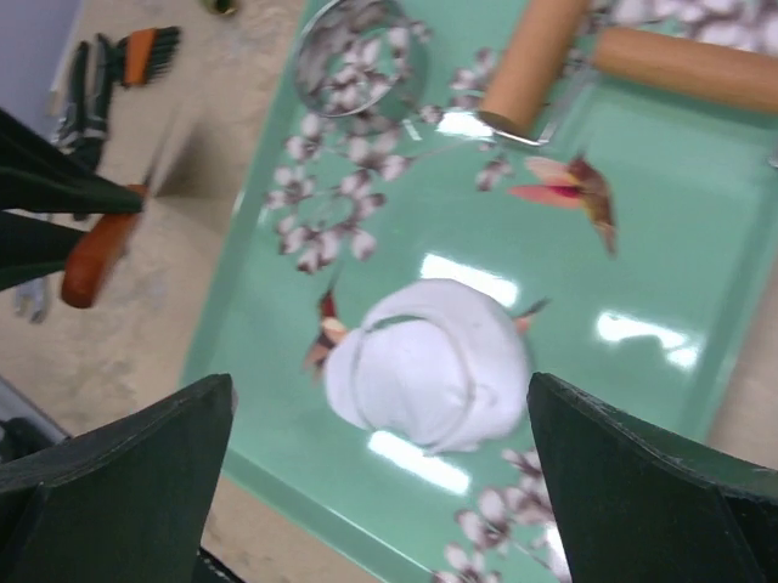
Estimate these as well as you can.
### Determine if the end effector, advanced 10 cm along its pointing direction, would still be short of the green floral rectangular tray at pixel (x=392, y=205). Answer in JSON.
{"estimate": true}

